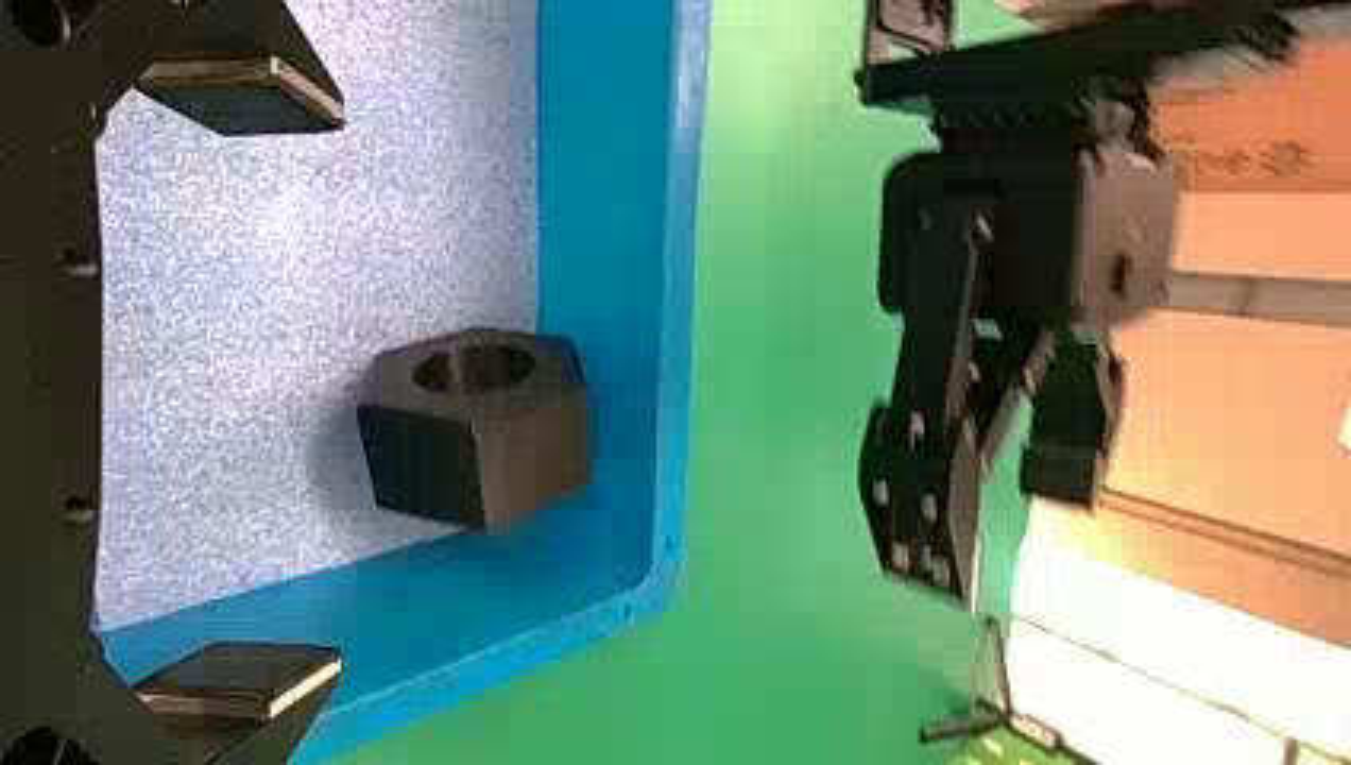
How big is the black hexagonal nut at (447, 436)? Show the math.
Actual span ≈ 9.4 cm
Endpoints: (369, 454), (586, 405)
Apparent span = √((586 - 369)² + (454 - 405)²) = 222 px
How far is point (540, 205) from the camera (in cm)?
33.8
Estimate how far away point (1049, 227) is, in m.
0.161
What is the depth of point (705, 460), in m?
0.475
